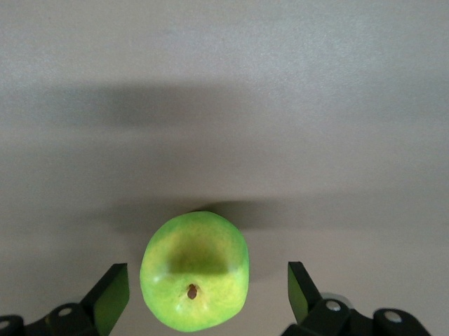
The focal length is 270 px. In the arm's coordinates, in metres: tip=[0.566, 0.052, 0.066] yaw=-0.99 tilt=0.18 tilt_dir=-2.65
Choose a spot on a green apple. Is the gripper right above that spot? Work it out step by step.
Green apple: pixel (195, 267)
Where the gripper would land: (208, 261)
Offset right in the picture ≈ -0.009 m
Offset up in the picture ≈ -0.004 m
Picture right, in the arm's axes = (cos(yaw), sin(yaw)) = (cos(-0.99), sin(-0.99)) = (0.549, -0.836)
Picture up, in the arm's axes = (-sin(yaw), cos(yaw)) = (0.836, 0.549)
Move = offset right * picture right + offset up * picture up = -0.009 * (0.549, -0.836) + (-0.004) * (0.836, 0.549) = (-0.008, 0.005) m
New position = tip + move = (0.566, 0.052) + (-0.008, 0.005) = (0.558, 0.057) m
Length of the move = sqrt((-0.008)^2 + 0.005^2) = 0.009 m
Lined up (within 0.02 m)? 0.009 < 0.02, so yes
